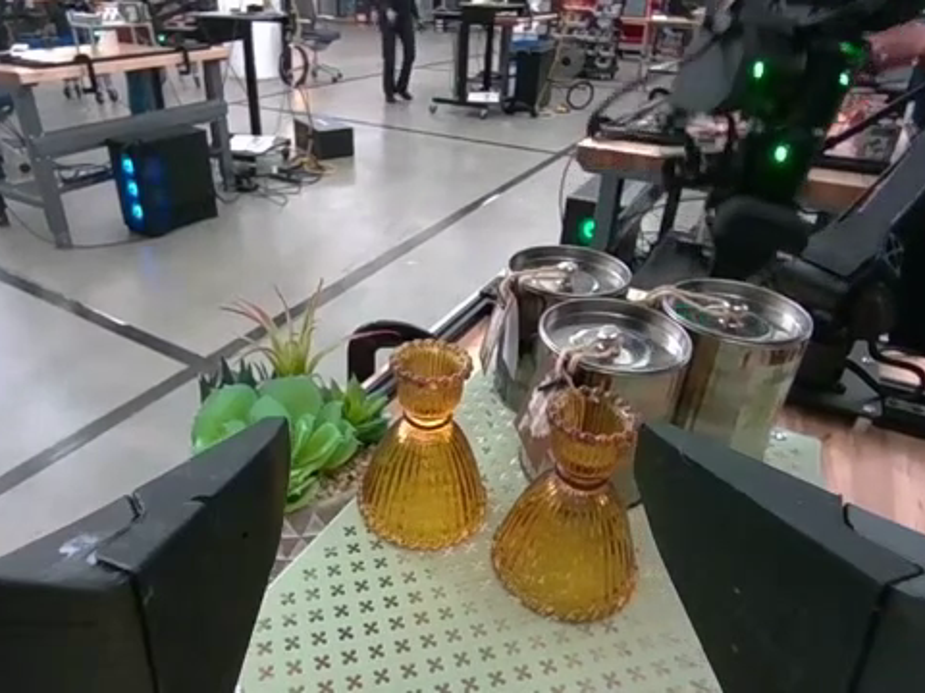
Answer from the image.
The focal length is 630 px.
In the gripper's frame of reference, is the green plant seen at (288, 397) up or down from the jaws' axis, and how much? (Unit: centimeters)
9.9 centimeters down.

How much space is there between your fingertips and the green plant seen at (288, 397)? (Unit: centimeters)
Approximately 28.1 centimeters.

